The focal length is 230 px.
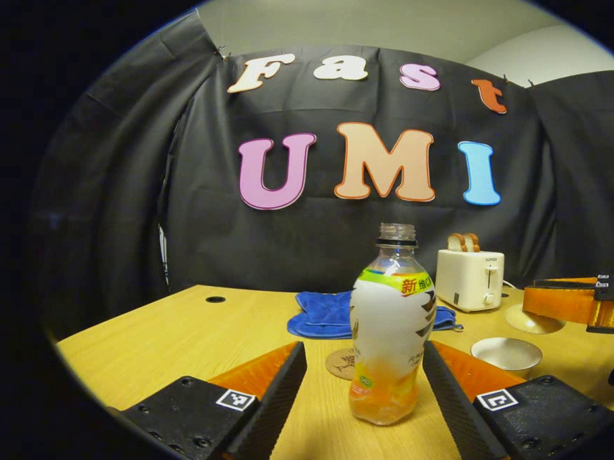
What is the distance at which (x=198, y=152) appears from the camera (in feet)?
2.522

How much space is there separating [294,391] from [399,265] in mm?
113

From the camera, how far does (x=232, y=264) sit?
0.763m

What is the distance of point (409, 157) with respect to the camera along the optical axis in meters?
0.741

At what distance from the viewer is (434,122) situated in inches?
29.52

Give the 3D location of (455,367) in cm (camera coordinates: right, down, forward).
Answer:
(7.4, 8.5, 8.2)

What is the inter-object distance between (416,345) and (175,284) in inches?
31.94

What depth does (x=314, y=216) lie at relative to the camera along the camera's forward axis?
2.499ft

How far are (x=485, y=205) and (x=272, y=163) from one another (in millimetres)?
826

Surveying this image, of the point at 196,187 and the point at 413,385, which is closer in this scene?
the point at 413,385

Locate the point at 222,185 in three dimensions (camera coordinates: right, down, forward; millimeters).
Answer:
(-311, -180, 783)

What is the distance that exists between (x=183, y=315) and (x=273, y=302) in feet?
0.804

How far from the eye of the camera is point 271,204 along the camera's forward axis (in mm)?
778

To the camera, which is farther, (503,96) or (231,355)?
(503,96)

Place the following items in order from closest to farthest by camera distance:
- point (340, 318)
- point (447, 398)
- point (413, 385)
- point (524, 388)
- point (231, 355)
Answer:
1. point (524, 388)
2. point (447, 398)
3. point (413, 385)
4. point (231, 355)
5. point (340, 318)

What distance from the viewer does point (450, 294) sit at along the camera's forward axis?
0.479 metres

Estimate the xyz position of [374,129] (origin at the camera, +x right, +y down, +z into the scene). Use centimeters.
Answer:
(22.9, -43.4, 75.8)

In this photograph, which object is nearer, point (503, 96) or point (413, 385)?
point (413, 385)

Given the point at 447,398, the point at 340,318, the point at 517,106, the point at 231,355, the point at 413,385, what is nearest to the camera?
the point at 447,398

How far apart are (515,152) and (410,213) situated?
2.025 ft

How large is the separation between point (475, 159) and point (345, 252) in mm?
680

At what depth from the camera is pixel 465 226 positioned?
2.309 feet

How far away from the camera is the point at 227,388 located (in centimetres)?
8.0
